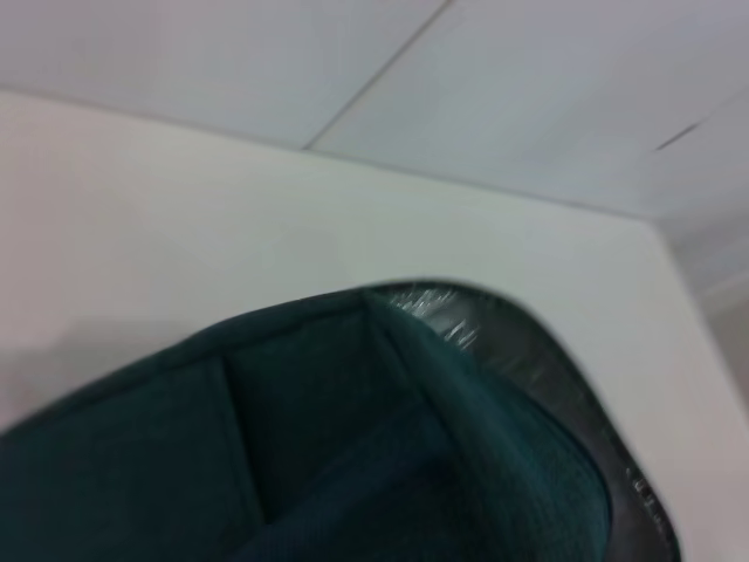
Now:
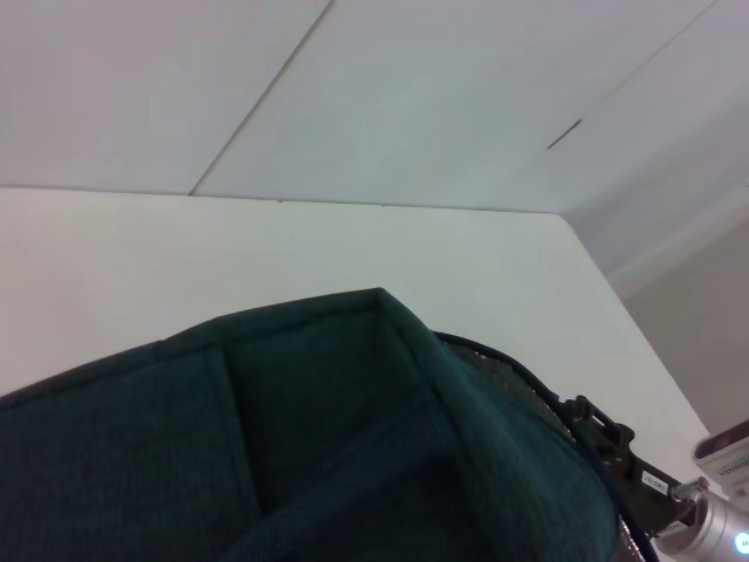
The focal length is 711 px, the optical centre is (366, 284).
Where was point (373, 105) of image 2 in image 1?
[493, 83]
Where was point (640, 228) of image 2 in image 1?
[737, 249]
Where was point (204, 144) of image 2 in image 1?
[324, 103]
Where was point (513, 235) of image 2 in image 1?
[607, 236]
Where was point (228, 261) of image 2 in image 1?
[330, 221]
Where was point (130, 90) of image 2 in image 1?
[266, 39]
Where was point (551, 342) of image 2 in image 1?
[635, 348]
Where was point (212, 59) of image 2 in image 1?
[348, 16]
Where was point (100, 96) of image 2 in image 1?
[238, 42]
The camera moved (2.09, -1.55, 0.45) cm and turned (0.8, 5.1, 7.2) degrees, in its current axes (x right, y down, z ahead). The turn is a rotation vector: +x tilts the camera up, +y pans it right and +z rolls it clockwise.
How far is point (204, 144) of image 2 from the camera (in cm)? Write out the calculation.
In image 1: (324, 103)
Lens distortion: small
Corrected for the turn = (324, 103) rotated by (-0.8, -5.1, -7.2) degrees = (238, 122)
Disparity in x = 238 - 204 = 34 px
Pixels from centre = 238 - 366 = -128 px
Depth = (focal length * move right - pixels from centre * move ahead) / disparity = (711 * 2.09 - (-128) * 0.45) / 34 = (1485.99 - (-57.6)) / 34 = 1543.59 / 34 = 45.4 cm
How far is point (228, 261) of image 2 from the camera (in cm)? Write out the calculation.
In image 1: (330, 221)
Lens distortion: small
Corrected for the turn = (330, 221) rotated by (-0.8, -5.1, -7.2) degrees = (259, 239)
Disparity in x = 259 - 228 = 31 px
Pixels from centre = 259 - 366 = -107 px
Depth = (focal length * move right - pixels from centre * move ahead) / disparity = (711 * 2.09 - (-107) * 0.45) / 31 = (1485.99 - (-48.15)) / 31 = 1534.14 / 31 = 49.5 cm
